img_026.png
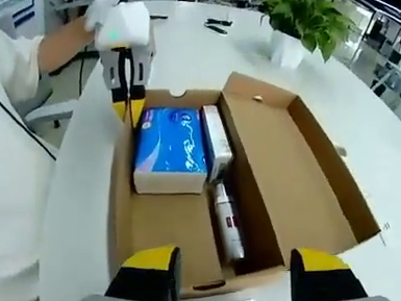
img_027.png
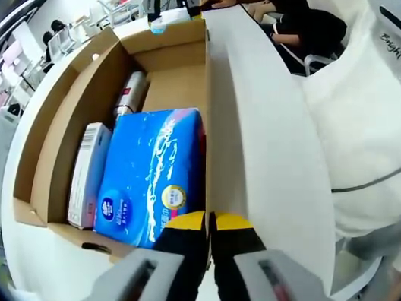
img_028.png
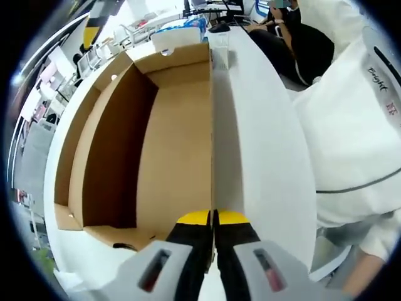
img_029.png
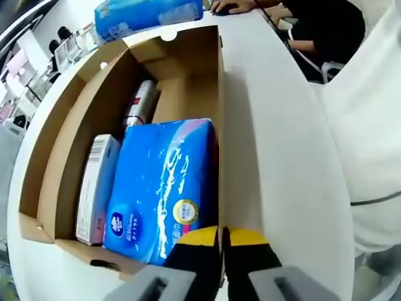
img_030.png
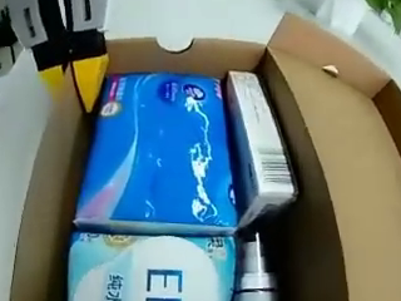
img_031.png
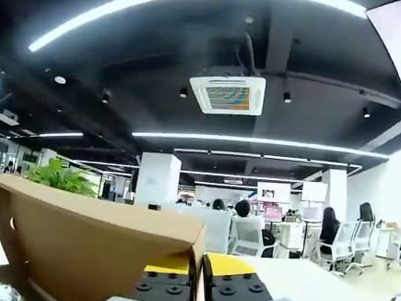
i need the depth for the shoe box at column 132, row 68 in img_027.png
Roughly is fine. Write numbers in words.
twenty-four centimetres
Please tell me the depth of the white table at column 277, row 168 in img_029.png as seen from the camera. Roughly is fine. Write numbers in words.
seventeen centimetres
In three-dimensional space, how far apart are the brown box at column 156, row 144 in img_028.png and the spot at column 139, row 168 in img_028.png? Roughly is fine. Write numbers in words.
five centimetres
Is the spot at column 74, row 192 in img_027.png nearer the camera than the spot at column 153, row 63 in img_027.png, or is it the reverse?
the spot at column 74, row 192 in img_027.png
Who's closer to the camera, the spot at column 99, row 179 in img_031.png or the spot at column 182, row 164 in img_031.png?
the spot at column 99, row 179 in img_031.png
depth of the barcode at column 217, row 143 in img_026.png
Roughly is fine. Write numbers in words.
thirty-one centimetres
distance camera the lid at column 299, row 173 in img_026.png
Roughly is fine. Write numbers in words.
twenty-nine centimetres
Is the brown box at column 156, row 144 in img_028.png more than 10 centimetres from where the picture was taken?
yes
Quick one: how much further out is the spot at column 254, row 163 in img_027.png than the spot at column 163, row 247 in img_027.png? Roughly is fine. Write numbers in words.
twelve centimetres
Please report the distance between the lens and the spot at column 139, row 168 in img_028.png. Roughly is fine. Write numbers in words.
nineteen centimetres
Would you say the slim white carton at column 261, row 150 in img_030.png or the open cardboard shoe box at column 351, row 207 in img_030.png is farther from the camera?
the slim white carton
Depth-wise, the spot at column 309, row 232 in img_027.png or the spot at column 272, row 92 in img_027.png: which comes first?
the spot at column 309, row 232 in img_027.png
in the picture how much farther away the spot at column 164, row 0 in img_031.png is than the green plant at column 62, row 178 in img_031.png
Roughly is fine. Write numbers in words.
ninety-two centimetres
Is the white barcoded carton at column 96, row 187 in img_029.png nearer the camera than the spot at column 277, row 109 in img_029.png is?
yes
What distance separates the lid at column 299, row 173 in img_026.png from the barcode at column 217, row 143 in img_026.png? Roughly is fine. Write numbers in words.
thirteen centimetres
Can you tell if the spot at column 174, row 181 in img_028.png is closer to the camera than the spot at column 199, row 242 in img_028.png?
no
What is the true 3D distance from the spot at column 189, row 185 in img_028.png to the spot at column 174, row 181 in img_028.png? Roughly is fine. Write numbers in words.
two centimetres
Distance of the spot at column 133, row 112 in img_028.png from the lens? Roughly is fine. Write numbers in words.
twenty-one centimetres
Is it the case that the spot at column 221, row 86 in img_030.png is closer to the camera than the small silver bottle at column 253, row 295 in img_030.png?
no
